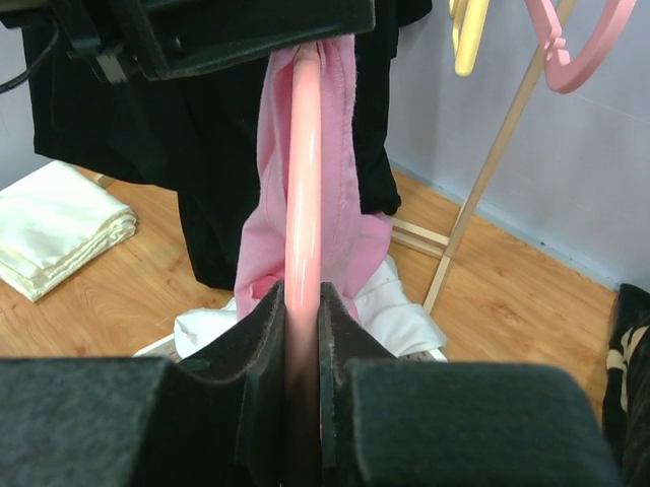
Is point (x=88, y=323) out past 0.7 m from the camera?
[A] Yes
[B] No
B
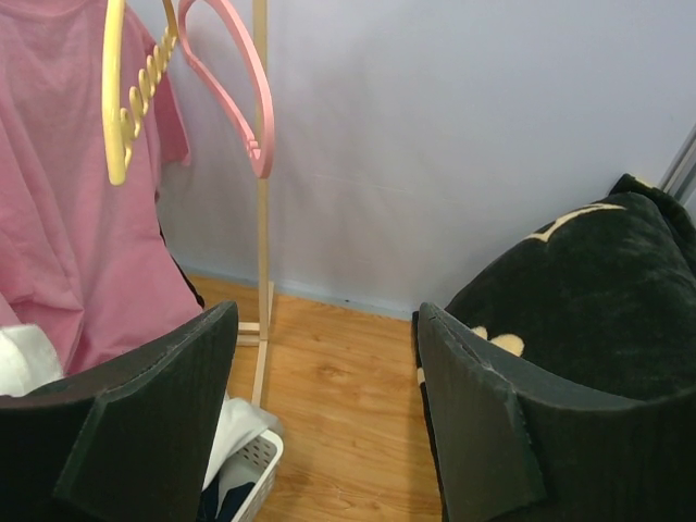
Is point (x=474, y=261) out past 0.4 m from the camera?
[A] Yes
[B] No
A
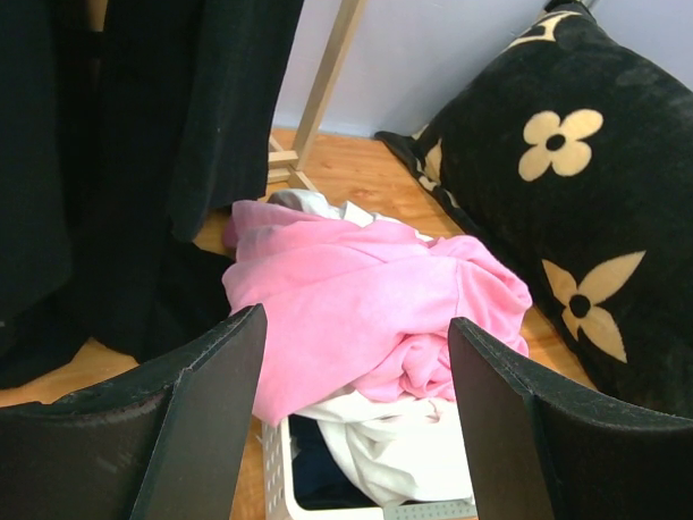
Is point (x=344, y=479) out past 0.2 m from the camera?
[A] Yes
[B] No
A
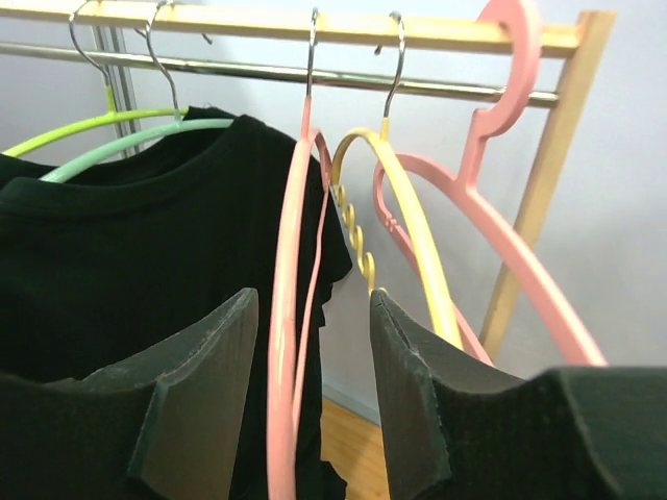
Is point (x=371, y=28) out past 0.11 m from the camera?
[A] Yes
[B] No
A
